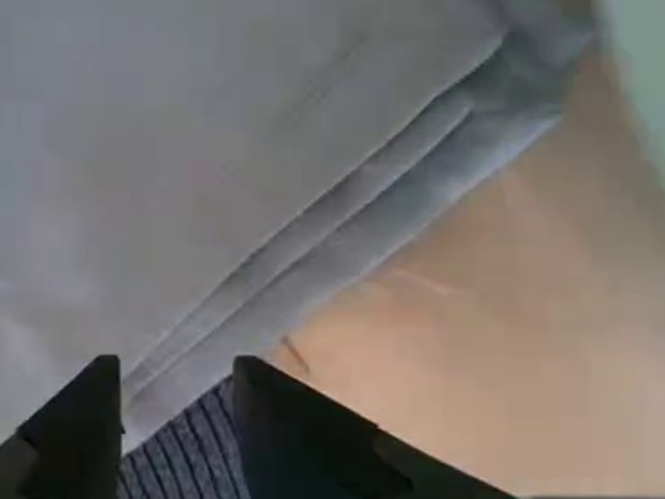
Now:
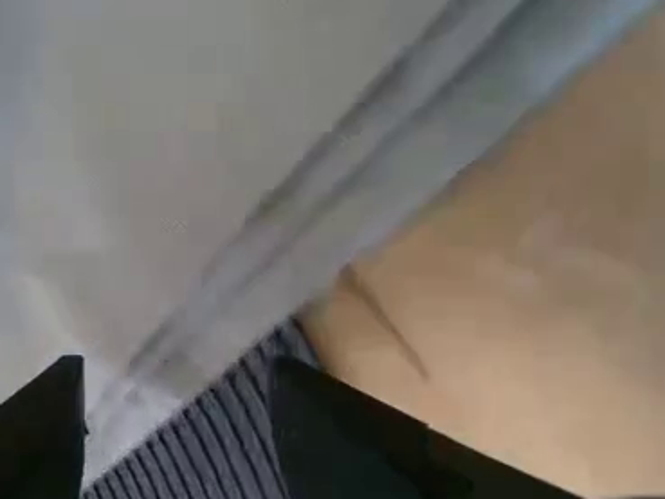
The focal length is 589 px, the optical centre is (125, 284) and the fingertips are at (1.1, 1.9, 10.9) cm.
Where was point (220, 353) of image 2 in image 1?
[184, 393]
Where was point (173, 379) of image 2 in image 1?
[141, 414]
